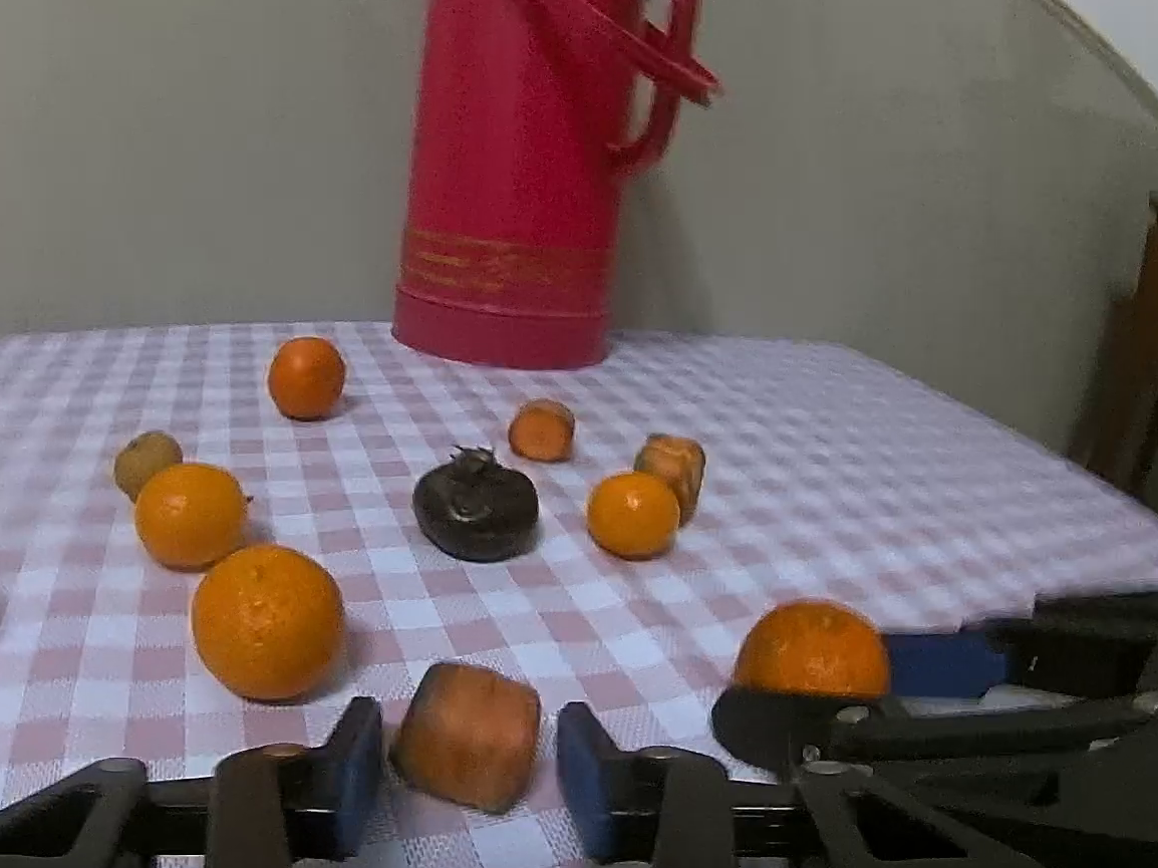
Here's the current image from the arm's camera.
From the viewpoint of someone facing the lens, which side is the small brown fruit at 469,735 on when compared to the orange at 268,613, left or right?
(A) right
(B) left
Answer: (B)
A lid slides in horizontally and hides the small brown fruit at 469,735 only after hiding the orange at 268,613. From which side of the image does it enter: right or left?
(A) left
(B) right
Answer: (A)
